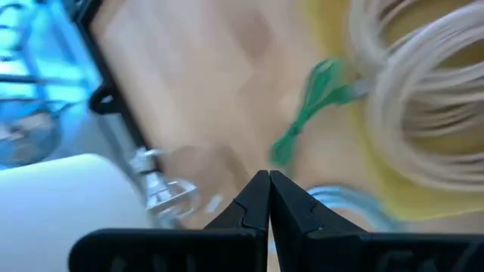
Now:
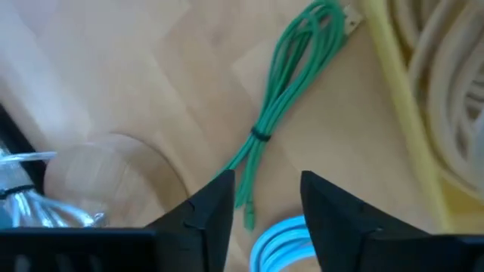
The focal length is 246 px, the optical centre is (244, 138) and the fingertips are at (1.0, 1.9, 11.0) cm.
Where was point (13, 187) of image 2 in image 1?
[149, 169]
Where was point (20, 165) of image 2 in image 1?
[151, 158]
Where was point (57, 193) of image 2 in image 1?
[171, 174]
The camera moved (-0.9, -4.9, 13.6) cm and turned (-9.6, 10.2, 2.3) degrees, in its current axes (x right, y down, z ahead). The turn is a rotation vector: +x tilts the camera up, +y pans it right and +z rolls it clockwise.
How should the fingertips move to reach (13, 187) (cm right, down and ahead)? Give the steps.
Same point in image 1: (149, 169)
Lens distortion: small
Corrected for the turn = (149, 169) rotated by (9.6, -10.2, -2.3) degrees = (96, 133)
Disparity in x = 96 - 13 = 83 px
Pixels from centre = 96 - 244 = -148 px
Depth = (focal length · move right - pixels from centre · move ahead) / disparity = (246 · (-0.9) - (-148) · 13.6) / 83 = (-221.4 - (-2012.8)) / 83 = 1791.4 / 83 = 21.6 cm
Right of the camera ≈ -20.5 cm
Down from the camera ≈ 4.3 cm
From the fingertips = (right, down, depth) - fingertips = (-20.5, 4.3, 21.6) - (1.0, 1.9, 11.0) = (-21.5, 2.4, 10.6) cm
Is that point where the fingertips would close? no
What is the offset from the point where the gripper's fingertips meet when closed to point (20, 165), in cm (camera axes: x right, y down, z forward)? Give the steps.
Same point in image 1: (151, 158)
Lens distortion: small
Corrected for the turn = (151, 158) rotated by (9.6, -10.2, -2.3) degrees = (97, 122)
Disparity in x = 97 - 20 = 77 px
Pixels from centre = 97 - 244 = -147 px
Depth = (focal length · move right - pixels from centre · move ahead) / disparity = (246 · (-0.9) - (-147) · 13.6) / 77 = (-221.4 - (-1999.2)) / 77 = 1777.8 / 77 = 23.1 cm
Right of the camera ≈ -21.4 cm
Down from the camera ≈ 2.6 cm
From the fingertips = (right, down, depth) - fingertips = (-21.4, 2.6, 23.1) - (1.0, 1.9, 11.0) = (-22.4, 0.7, 12.1) cm
Is that point where the fingertips would close? no
